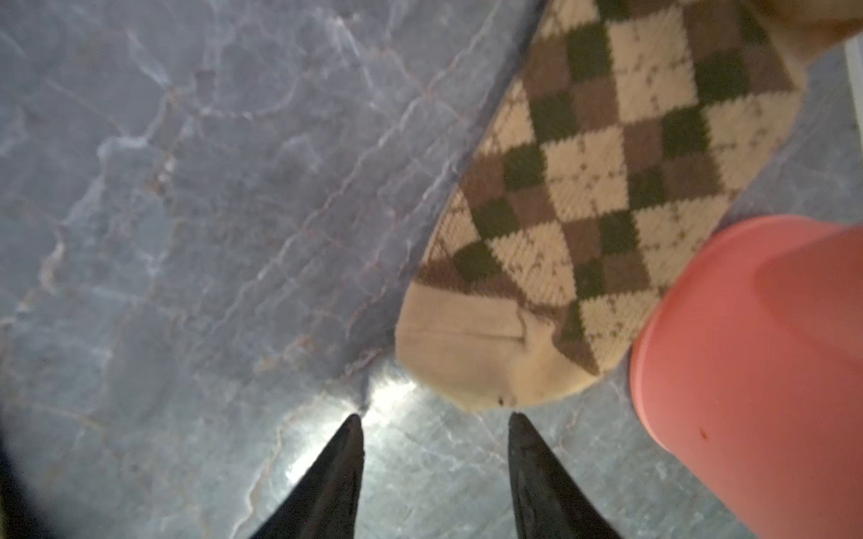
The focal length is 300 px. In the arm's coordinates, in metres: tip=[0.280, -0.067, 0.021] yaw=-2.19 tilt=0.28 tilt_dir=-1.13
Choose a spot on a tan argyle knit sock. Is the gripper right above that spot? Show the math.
Tan argyle knit sock: at (645, 117)
Spot straight below the gripper: (431, 410)
Gap right in the image ≈ 0.060 m
Gap up in the image ≈ 0.090 m
Image right, in the arm's axes = (cos(yaw), sin(yaw)) = (cos(-2.19), sin(-2.19)) = (-0.580, -0.814)
Image up, in the arm's axes = (-sin(yaw), cos(yaw)) = (0.814, -0.580)
Move = gap right × image right + gap up × image up = 0.060 × (-0.580, -0.814) + 0.090 × (0.814, -0.580) = (0.038, -0.101) m
Target = tip + move = (0.280, -0.067) + (0.038, -0.101) = (0.318, -0.168) m
Length of the move = √(0.038² + (-0.101)²) = 0.108 m
Lined up (within 0.02 m)? 0.108 ≥ 0.02, so no
